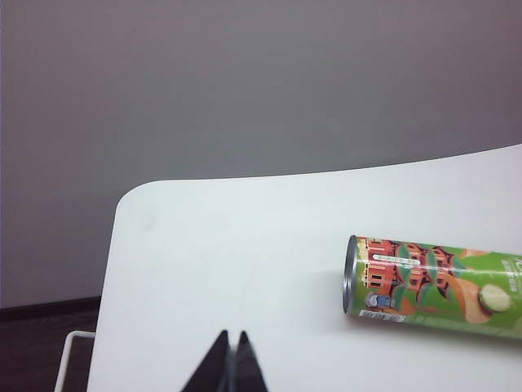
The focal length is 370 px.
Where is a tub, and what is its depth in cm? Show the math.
Position in the image: (436, 286)
Endpoints: (430, 326), (440, 246)
Apparent span = √((440 - 430)² + (326 - 246)²) = 81 px
Actual span ≈ 6.2 cm
Depth = focal length · actual span / apparent span = 370 · 6.2 / 81 = 28.3 cm
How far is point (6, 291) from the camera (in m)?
0.995
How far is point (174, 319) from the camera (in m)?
0.320
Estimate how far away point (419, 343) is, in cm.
30.2
